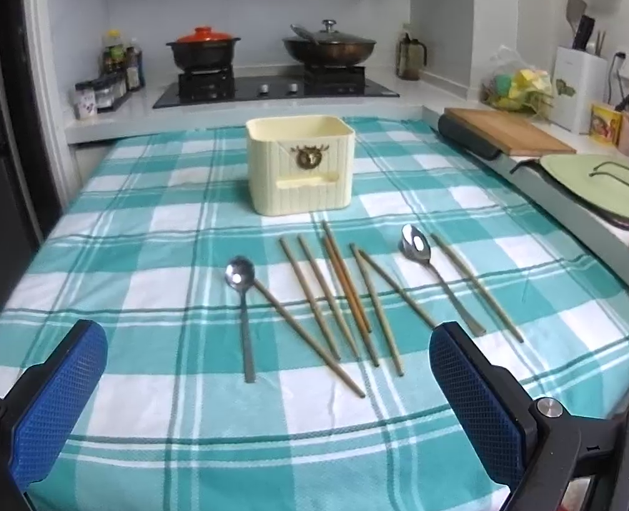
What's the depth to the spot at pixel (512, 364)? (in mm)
352 mm
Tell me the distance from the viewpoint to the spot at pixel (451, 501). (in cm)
24.4 cm
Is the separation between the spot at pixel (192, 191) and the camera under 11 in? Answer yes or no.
No
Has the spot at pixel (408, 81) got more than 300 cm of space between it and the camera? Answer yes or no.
No
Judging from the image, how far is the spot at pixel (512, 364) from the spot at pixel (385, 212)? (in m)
0.332 m
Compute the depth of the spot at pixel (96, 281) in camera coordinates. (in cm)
43.7 cm
